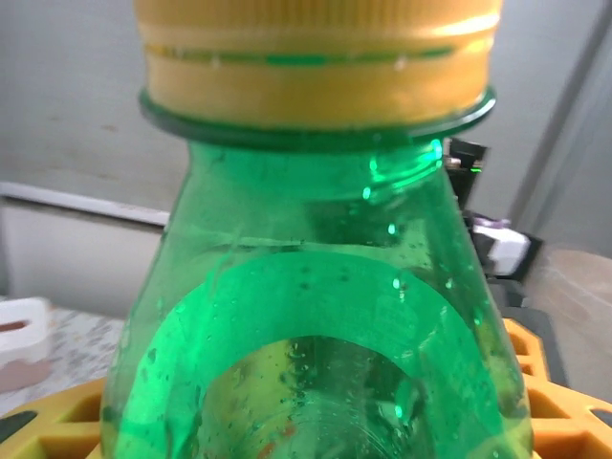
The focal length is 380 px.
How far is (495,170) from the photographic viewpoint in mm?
704

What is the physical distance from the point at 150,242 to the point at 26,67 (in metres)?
0.395

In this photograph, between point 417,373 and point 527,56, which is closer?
point 417,373

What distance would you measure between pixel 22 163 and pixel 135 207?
9.21 inches

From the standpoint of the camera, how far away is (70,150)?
0.736 metres

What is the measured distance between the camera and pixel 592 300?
0.604m

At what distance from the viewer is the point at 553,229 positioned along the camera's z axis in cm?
75.1

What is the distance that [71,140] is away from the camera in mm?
728

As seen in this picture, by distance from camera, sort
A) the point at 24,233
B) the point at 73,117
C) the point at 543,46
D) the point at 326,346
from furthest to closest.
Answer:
the point at 24,233 → the point at 73,117 → the point at 543,46 → the point at 326,346

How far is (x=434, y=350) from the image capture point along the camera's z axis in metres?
0.046

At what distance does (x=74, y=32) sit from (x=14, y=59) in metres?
0.125

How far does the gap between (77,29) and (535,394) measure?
81.6 cm

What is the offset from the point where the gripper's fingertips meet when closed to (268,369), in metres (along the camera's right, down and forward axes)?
(-0.006, -0.019, -0.051)

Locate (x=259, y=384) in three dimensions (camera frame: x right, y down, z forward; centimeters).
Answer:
(-0.5, 1.7, 4.2)

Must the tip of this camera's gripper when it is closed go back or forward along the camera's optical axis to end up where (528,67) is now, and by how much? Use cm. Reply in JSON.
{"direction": "forward", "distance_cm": 53.4}

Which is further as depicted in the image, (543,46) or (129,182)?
(129,182)

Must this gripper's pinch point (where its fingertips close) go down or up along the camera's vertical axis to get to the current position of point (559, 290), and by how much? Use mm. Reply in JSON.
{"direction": "down", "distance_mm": 71}

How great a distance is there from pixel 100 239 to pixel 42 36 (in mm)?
405

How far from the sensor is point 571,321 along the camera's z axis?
0.632 meters

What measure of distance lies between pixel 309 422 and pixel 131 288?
943 millimetres

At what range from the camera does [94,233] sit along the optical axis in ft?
2.734

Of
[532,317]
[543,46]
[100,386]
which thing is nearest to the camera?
[100,386]

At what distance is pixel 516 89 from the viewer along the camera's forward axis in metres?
0.643

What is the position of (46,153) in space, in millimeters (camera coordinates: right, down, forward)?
(-508, -151, 741)

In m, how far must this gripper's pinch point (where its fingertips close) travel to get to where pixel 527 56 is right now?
0.723

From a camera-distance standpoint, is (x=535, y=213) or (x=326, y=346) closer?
(x=326, y=346)

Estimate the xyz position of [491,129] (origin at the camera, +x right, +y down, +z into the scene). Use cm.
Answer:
(34.2, -18.0, 67.3)
